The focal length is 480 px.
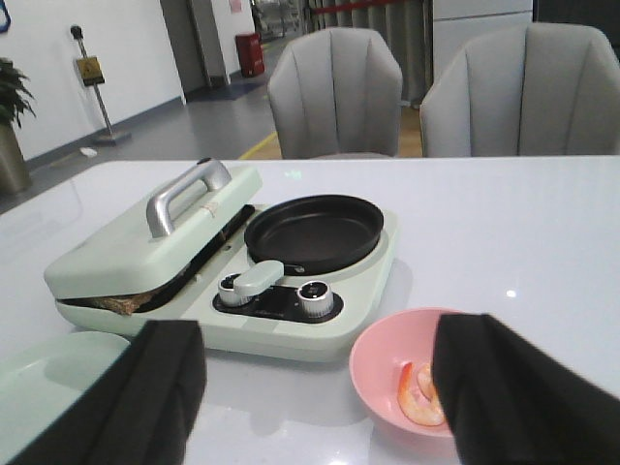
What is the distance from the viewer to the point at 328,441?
387 millimetres

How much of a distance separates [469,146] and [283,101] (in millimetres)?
736

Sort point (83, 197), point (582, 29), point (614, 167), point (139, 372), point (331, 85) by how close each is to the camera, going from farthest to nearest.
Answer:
point (331, 85)
point (582, 29)
point (83, 197)
point (614, 167)
point (139, 372)

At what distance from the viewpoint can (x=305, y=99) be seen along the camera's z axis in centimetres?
179.8

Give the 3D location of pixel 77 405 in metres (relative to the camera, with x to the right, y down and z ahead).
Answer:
(-0.035, 0.028, 0.073)

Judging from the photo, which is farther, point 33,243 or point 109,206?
point 109,206

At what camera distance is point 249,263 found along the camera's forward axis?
0.54 metres

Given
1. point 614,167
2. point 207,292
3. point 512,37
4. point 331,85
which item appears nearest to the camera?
point 207,292

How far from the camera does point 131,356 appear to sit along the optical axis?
86 mm

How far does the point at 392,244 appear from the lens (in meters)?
0.53

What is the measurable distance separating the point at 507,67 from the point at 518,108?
4.26 inches

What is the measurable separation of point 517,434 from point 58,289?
20.73 inches

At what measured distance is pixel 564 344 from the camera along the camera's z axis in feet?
1.46

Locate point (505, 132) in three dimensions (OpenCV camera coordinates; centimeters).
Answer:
(52.2, -23.5, 126.7)

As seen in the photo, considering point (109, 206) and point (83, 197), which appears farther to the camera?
point (83, 197)

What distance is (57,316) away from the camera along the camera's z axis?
604 millimetres

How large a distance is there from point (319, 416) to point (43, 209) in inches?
30.38

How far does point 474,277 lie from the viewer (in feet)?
1.82

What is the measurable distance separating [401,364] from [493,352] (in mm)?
343

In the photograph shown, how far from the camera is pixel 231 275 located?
47.6cm

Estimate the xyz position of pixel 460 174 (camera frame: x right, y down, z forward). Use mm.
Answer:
(260, -79, 813)

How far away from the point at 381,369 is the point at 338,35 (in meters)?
1.60

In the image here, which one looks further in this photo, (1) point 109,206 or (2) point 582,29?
(2) point 582,29
